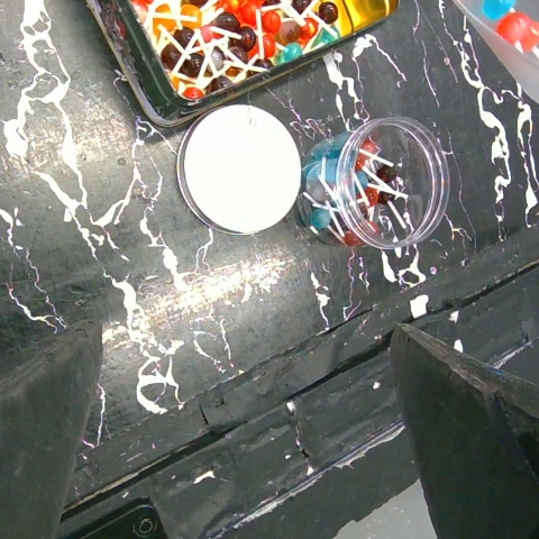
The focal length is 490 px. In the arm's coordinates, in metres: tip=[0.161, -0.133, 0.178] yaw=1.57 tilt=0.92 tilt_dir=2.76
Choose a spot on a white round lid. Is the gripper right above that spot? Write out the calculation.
White round lid: at (241, 157)
Where the gripper would land: (130, 292)
Gap right in the picture ≈ 0.070 m
Gap up in the picture ≈ 0.085 m
Picture right, in the arm's axes = (cos(yaw), sin(yaw)) = (cos(1.57), sin(1.57)) = (0.001, 1.000)
Picture up, in the arm's axes = (-sin(yaw), cos(yaw)) = (-1.000, 0.001)
Move = gap right × picture right + gap up × picture up = 0.070 × (0.001, 1.000) + 0.085 × (-1.000, 0.001) = (-0.085, 0.070) m
Target = tip + move = (0.161, -0.133) + (-0.085, 0.070) = (0.076, -0.063) m
Distance to move = √((-0.085)² + 0.070²) = 0.110 m
Lined up (within 0.02 m)? 0.110 ≥ 0.02, so no
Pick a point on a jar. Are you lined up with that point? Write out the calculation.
Jar: at (374, 171)
Where the gripper would land: (130, 292)
Gap right in the picture ≈ 0.178 m
Gap up in the picture ≈ 0.085 m
Picture right, in the arm's axes = (cos(yaw), sin(yaw)) = (cos(1.57), sin(1.57)) = (0.001, 1.000)
Picture up, in the arm's axes = (-sin(yaw), cos(yaw)) = (-1.000, 0.001)
Move = gap right × picture right + gap up × picture up = 0.178 × (0.001, 1.000) + 0.085 × (-1.000, 0.001) = (-0.085, 0.178) m
Target = tip + move = (0.161, -0.133) + (-0.085, 0.178) = (0.076, 0.045) m
Distance to move = √((-0.085)² + 0.178²) = 0.197 m
Lined up (within 0.02 m)? 0.197 ≥ 0.02, so no
